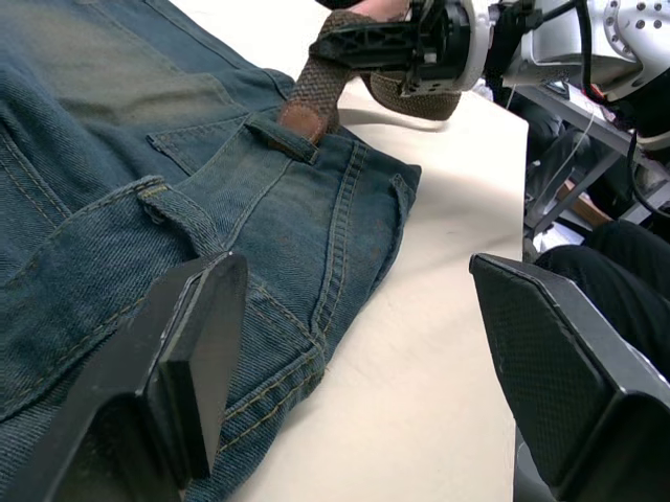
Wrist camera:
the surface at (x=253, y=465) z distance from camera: 142 mm
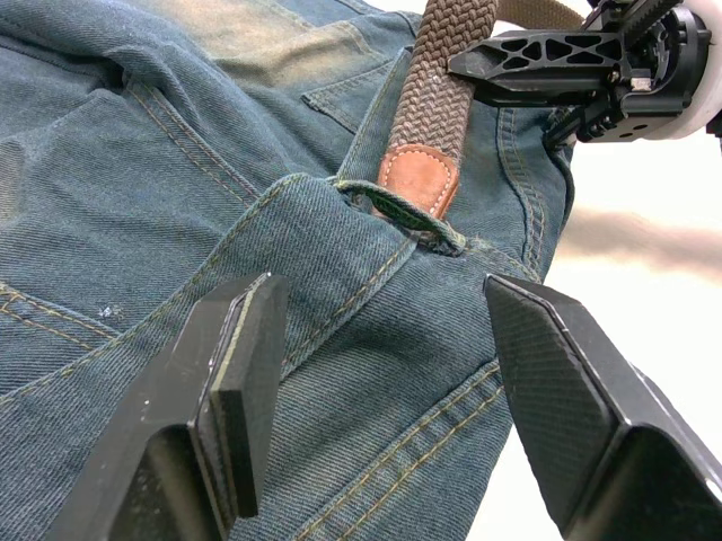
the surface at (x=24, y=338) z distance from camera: 132 mm
